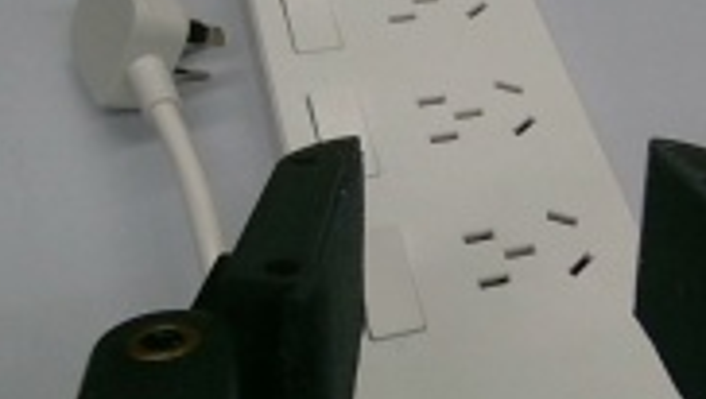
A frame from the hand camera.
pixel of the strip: column 498, row 184
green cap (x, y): not in the image
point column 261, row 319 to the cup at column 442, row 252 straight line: no cup visible
